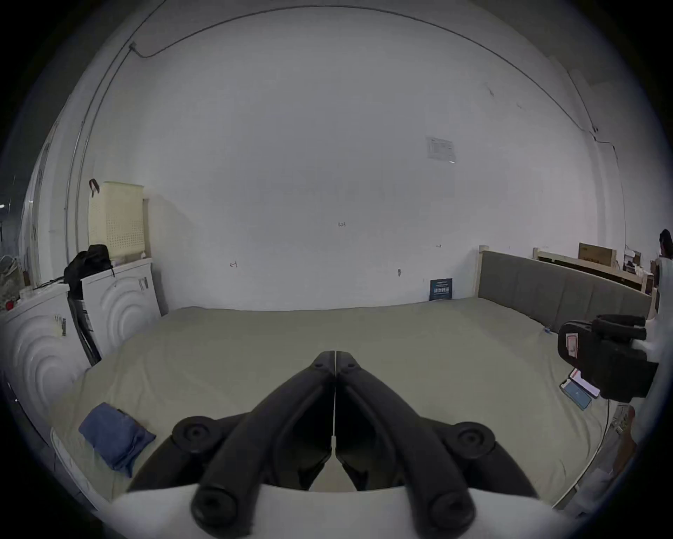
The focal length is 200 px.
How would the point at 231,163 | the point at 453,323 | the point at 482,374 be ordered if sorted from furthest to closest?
1. the point at 231,163
2. the point at 453,323
3. the point at 482,374

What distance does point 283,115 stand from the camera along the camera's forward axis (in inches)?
35.61

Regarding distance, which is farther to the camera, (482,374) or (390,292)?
(390,292)

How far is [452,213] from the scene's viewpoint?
3.612 feet

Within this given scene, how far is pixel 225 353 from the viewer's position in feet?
2.029

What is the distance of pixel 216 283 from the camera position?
1062mm

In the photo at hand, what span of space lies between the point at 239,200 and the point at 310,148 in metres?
0.490

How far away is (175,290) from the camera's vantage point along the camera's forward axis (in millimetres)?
1045

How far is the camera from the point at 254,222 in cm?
101.9

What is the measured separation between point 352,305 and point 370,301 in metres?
0.111

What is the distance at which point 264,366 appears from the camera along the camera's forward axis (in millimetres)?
570

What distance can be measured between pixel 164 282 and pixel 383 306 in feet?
4.780

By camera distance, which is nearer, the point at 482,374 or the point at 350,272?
the point at 482,374

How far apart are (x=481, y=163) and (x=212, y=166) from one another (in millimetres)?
1787

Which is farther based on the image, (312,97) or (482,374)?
(312,97)

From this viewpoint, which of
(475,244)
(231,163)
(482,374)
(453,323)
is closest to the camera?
(482,374)

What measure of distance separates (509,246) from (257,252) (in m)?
1.820

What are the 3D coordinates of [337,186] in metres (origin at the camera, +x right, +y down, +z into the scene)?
(-0.001, -0.459, 1.021)

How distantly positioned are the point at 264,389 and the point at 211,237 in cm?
92.6

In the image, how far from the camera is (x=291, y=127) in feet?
3.043

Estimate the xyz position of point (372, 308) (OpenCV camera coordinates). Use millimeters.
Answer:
(196, 209, 1068)

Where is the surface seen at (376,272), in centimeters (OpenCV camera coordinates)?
(22.9, 0.9, 112.8)

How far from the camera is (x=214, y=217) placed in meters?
0.990
